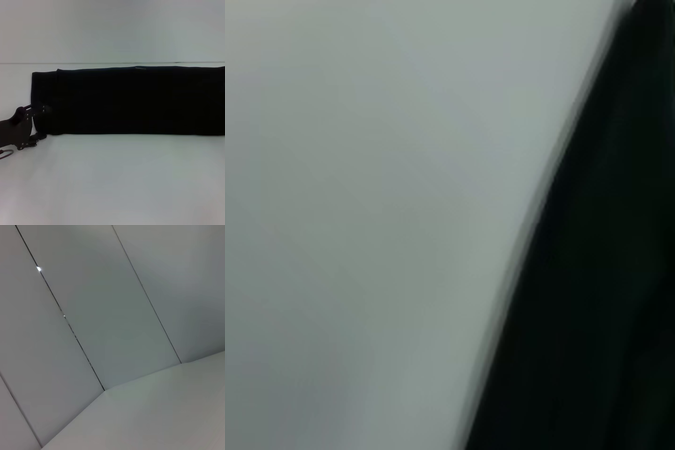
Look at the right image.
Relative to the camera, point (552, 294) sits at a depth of 24.0 centimetres.
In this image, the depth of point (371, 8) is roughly 18.0 centimetres.
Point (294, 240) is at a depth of 16.1 centimetres.
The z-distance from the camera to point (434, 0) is 19.9 centimetres.
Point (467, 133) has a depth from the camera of 21.1 centimetres.
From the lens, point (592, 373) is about 25.9 centimetres away.
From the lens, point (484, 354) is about 21.8 centimetres away.
